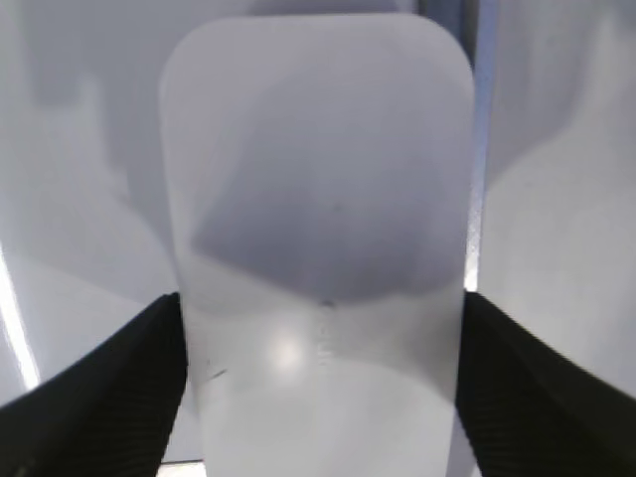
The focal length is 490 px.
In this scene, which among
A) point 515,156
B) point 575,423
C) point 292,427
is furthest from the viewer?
point 515,156

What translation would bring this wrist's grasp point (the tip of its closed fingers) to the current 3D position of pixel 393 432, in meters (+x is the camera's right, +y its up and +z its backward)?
(0.019, -0.028, -0.001)

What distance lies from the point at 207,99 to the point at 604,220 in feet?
0.401

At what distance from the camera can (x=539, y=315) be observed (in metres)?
0.159

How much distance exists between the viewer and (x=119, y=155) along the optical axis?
0.131m

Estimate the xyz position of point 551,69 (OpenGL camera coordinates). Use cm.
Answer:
(6.2, 4.0, -13.1)

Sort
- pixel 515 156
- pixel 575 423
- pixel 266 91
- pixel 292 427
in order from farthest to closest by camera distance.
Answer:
pixel 515 156 → pixel 292 427 → pixel 266 91 → pixel 575 423

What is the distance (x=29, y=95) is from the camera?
0.407 ft

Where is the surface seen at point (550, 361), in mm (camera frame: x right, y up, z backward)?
(40, -25, -87)

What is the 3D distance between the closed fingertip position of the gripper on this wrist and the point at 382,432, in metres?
0.032

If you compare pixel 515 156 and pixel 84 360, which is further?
pixel 515 156

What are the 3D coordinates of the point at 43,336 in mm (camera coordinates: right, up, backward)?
(-83, -35, -148)

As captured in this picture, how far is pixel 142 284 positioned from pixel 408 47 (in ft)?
0.328

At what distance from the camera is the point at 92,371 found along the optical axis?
0.271ft

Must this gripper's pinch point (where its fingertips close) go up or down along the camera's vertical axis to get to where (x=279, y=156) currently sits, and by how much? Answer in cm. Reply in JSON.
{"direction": "up", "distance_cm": 3.8}

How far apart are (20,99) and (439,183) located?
10.6 centimetres

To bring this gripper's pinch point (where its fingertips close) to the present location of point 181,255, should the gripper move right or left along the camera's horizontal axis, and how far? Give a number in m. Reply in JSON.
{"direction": "left", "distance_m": 0.028}

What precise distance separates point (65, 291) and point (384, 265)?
3.80 inches

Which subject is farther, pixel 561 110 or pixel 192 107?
pixel 561 110

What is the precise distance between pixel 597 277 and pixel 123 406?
0.141 m

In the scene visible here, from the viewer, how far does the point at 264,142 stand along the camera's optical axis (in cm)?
9.7

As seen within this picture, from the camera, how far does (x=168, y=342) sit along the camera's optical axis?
105mm

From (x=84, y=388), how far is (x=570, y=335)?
14.7 centimetres

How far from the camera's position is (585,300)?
158mm

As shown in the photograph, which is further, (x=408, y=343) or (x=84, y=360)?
(x=408, y=343)

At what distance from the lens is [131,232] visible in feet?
0.453

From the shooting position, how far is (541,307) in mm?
158
